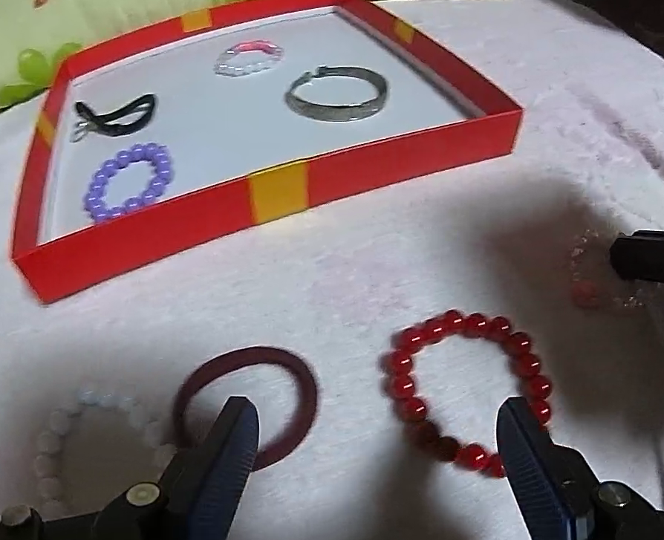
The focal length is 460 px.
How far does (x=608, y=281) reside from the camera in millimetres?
183

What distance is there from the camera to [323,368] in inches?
6.42

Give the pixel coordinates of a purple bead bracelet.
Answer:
[131, 183]

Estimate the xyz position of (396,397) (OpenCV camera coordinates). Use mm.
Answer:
(22, 45, 155)

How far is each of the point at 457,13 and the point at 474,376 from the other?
16.42 inches

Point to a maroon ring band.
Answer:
(255,369)

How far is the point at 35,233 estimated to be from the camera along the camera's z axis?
20.0 centimetres

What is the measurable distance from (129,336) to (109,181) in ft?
0.350

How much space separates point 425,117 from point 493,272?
121 mm

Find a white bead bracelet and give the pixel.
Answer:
(77, 440)

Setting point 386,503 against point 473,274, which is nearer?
point 386,503

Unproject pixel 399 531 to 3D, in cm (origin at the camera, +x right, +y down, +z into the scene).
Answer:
(2.0, 8.3, 12.7)

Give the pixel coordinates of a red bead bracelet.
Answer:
(467, 391)

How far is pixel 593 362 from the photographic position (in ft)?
0.521

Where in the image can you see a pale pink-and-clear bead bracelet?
(246, 59)

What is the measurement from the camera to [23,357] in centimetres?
17.0

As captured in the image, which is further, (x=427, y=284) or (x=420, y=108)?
(x=420, y=108)

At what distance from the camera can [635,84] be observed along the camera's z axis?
0.336 metres

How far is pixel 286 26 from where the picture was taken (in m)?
0.366

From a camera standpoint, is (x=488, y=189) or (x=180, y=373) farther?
(x=488, y=189)

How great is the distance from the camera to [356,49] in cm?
33.0

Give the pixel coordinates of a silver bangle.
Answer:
(335,94)

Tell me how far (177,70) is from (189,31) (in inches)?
2.78
